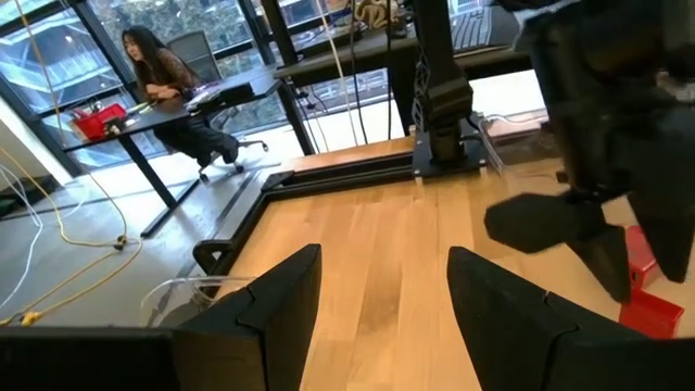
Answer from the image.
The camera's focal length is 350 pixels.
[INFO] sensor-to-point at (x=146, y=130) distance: 2.01 m
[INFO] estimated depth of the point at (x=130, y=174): 3.80 m
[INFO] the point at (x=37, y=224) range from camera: 3.51 m
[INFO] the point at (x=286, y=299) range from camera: 0.07 m
